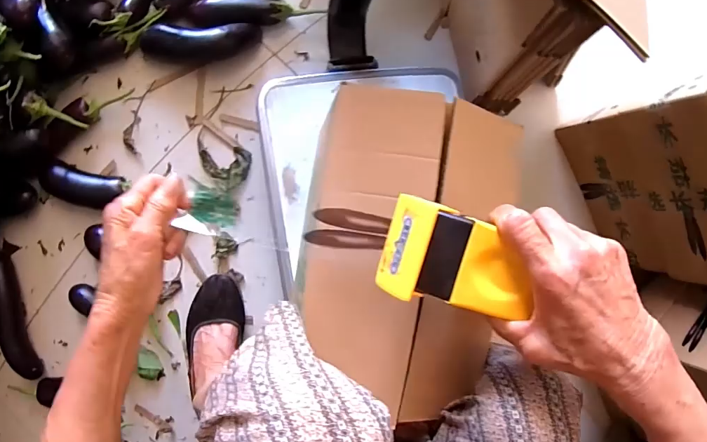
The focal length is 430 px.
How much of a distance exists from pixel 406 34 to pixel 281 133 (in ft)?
1.015

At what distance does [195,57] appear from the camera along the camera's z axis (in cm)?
59.4

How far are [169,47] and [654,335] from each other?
2.233 ft

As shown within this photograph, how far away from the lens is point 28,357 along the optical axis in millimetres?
541

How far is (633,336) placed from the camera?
0.726 feet

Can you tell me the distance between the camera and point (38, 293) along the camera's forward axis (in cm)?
57.9

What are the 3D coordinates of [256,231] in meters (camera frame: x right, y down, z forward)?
(-0.147, 0.014, 0.642)

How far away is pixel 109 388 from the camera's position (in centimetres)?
29.1

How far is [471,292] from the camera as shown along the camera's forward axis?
0.270m

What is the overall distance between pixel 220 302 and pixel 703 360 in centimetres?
72.4

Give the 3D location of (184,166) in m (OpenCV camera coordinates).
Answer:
(-0.252, -0.088, 0.613)

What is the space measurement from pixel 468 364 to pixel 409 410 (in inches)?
2.89

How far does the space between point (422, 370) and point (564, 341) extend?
0.143 metres

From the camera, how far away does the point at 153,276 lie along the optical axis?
0.325 meters

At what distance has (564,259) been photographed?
0.237 metres

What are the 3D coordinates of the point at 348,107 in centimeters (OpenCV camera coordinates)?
(-0.4, -9.9, 36.5)

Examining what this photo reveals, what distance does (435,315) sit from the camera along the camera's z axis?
351 mm
